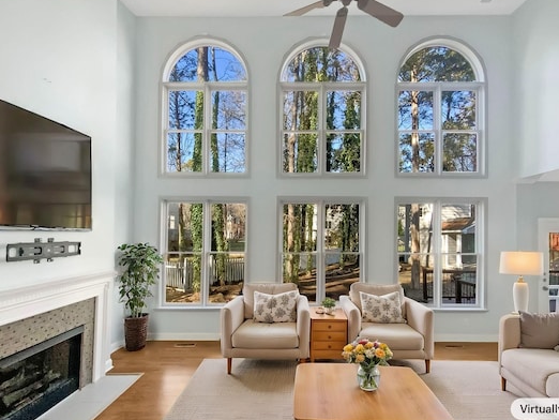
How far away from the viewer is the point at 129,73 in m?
5.33

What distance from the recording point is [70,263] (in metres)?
3.51

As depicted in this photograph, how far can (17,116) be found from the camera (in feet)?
9.28

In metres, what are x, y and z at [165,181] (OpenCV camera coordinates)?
(-1.71, -0.42, 5.48)

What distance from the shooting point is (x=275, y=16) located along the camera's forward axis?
5.53m

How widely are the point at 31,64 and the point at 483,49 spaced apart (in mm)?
5753

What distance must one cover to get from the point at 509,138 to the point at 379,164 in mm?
1962

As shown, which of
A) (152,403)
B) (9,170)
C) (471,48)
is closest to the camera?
(9,170)

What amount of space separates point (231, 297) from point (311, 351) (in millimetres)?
1823

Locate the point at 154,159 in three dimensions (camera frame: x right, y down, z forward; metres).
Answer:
(-1.86, -0.76, 5.50)

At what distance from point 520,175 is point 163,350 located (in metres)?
5.57

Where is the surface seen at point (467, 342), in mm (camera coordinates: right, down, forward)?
(2765, 1945, 5121)

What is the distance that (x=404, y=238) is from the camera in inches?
212

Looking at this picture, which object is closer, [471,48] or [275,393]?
[275,393]

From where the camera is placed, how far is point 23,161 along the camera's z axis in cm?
289

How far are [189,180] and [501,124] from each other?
15.6 feet

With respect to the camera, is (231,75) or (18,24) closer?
(18,24)

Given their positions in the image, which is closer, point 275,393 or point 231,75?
point 275,393

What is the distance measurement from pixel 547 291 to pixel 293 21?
5.48 meters

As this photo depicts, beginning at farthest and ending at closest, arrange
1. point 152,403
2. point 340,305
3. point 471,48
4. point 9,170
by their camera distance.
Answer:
point 471,48
point 340,305
point 152,403
point 9,170

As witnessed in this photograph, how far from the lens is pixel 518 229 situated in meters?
5.14

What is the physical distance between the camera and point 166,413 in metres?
3.12

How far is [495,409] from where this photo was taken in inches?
121
